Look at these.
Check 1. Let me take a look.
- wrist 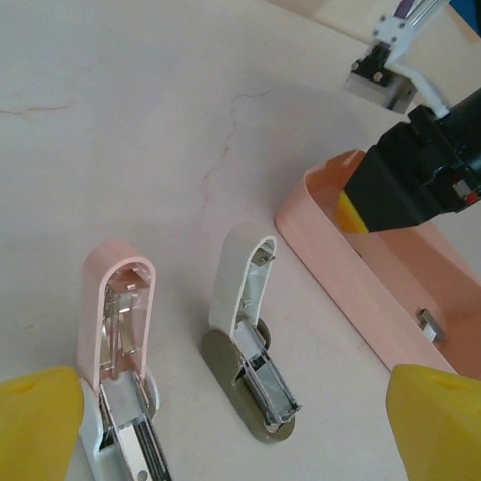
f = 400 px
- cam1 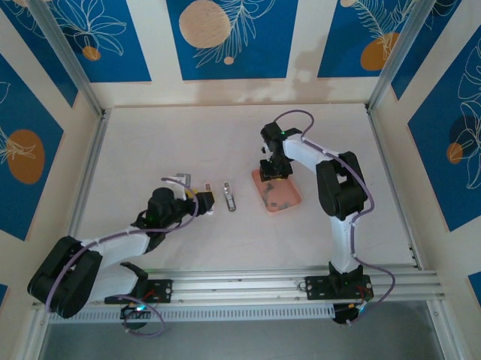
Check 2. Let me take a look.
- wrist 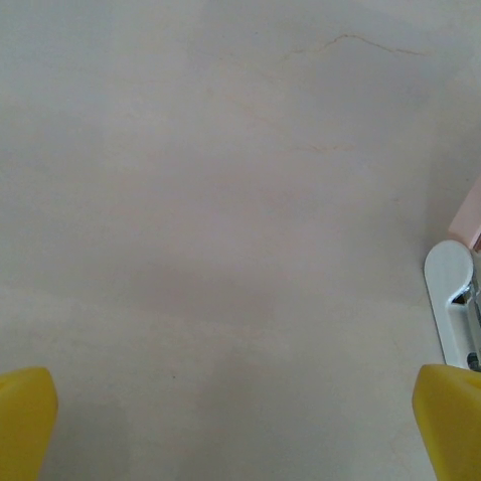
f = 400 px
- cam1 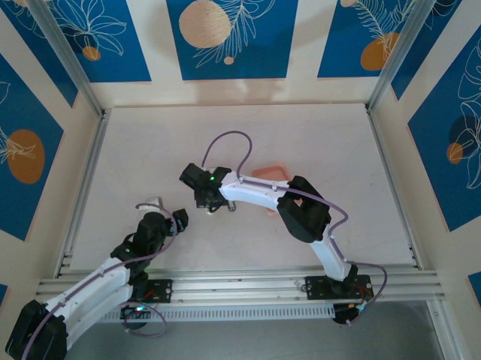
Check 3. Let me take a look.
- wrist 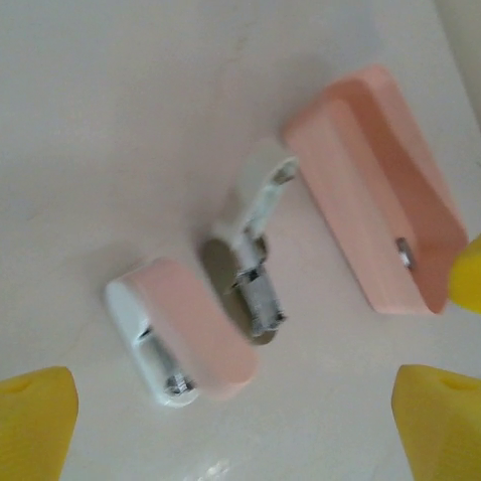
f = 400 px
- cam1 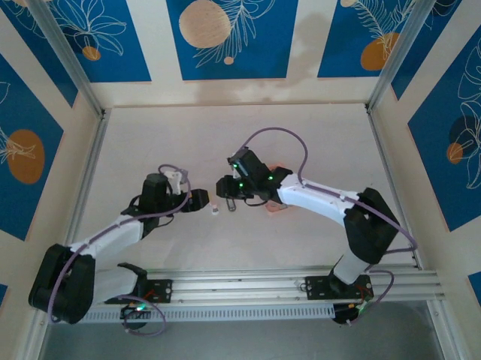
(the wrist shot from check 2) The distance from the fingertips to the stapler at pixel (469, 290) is 13.1 cm.
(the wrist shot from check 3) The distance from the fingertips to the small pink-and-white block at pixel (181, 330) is 6.3 cm.
